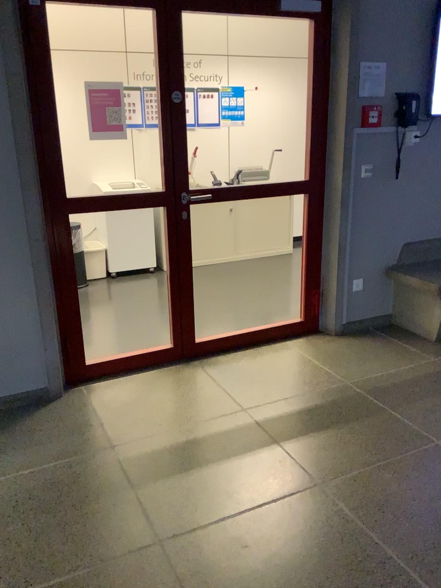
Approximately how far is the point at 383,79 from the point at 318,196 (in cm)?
85

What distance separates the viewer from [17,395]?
2.94m

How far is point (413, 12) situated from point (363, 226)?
54.6 inches

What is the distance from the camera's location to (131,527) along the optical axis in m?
2.02

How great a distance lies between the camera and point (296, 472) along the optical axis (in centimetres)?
232

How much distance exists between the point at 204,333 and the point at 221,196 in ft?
3.38

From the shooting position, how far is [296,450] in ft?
8.15

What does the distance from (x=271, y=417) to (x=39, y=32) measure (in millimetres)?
2275

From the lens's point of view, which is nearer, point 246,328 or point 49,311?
point 49,311

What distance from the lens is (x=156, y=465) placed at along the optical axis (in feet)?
7.85

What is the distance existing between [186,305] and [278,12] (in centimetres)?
183

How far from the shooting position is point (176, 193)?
10.3ft

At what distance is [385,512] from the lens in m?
2.07

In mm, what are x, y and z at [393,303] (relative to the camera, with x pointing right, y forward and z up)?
(1285, 3920, -70)

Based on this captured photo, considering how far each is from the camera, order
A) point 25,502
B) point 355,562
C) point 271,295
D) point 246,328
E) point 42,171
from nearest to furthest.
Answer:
point 355,562
point 25,502
point 42,171
point 246,328
point 271,295

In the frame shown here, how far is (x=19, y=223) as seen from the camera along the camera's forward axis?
8.86 ft

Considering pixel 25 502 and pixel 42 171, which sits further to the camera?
pixel 42 171

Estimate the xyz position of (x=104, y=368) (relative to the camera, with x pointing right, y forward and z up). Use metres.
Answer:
(-0.71, 3.24, -0.45)

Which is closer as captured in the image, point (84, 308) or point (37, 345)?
point (37, 345)

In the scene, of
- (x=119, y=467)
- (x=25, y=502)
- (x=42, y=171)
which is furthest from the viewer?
(x=42, y=171)

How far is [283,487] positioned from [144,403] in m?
1.00

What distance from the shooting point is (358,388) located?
3052mm

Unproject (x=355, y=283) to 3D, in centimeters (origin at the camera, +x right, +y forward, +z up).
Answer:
(98, 380, 8)
